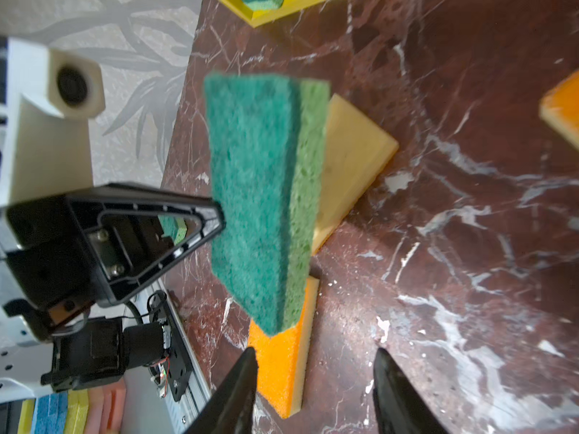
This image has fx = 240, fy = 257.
Q1. i need to know: does the orange rectangular sponge at (283,350) go farther from the camera or closer to the camera when it's moved to the green sponge at (266,112)?
A1. closer

Q2. With the gripper held fixed, is a leftward move what the orange rectangular sponge at (283,350) needs to line up with it? (Y/N)
A2. N

Q3. Are the fingers to the left of the green sponge at (266,112)? (Y/N)
A3. N

